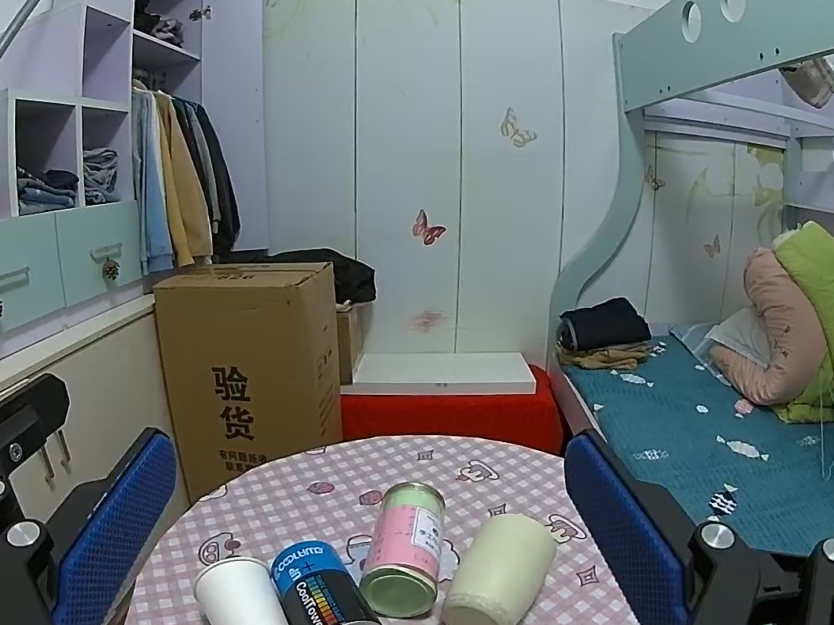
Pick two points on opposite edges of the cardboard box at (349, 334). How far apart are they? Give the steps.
True size ≈ 25.9 cm
Opposite edges: (349, 307), (349, 384)
Apparent size = 384 - 307 = 77 px
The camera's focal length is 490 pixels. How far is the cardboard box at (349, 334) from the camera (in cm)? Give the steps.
Depth = focal length × true size / apparent size = 490 × 25.9 / 77 = 164.8 cm
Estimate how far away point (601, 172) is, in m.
1.680
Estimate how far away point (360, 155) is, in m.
1.790
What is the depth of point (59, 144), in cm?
106.0
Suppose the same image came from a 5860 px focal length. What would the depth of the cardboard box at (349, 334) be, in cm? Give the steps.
Depth = focal length × true size / apparent size = 5860 × 25.9 / 77 = 1971.1 cm
